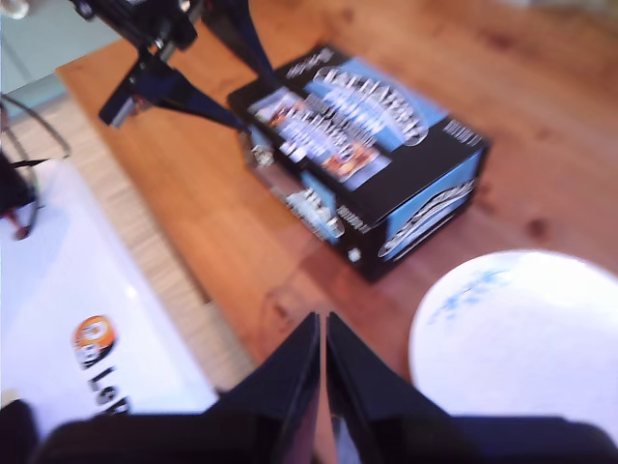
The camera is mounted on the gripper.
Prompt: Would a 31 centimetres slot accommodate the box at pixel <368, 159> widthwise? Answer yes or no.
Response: yes

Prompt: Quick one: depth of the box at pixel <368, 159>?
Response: ~38.7 centimetres

